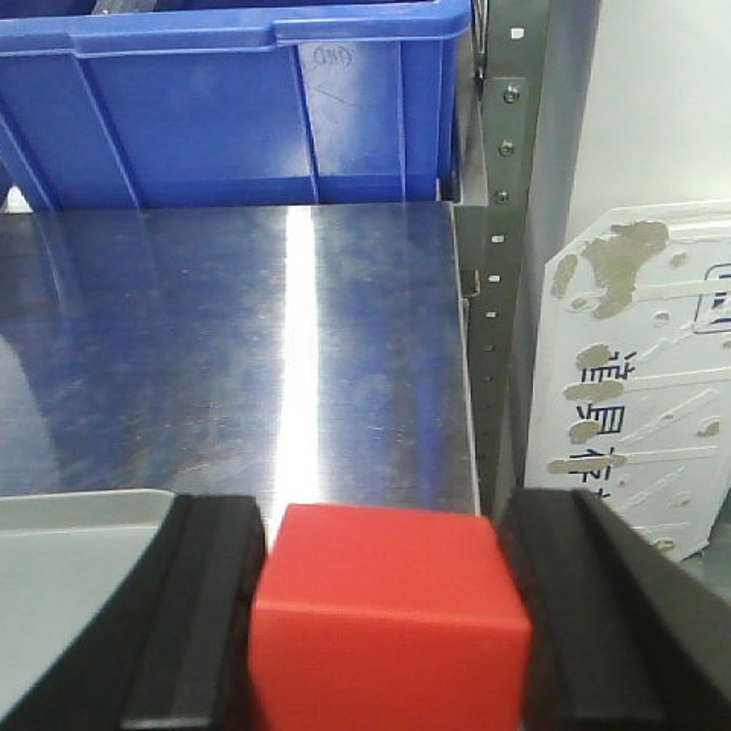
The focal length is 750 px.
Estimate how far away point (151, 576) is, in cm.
9.0
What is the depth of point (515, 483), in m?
1.144
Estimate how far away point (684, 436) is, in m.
1.034
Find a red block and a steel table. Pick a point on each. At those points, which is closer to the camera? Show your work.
Red block: pixel (390, 625), depth ≈ 8.7 cm
Steel table: pixel (197, 349), depth ≈ 45.6 cm
Depths: 8.7 < 45.6
Closer to the camera: red block
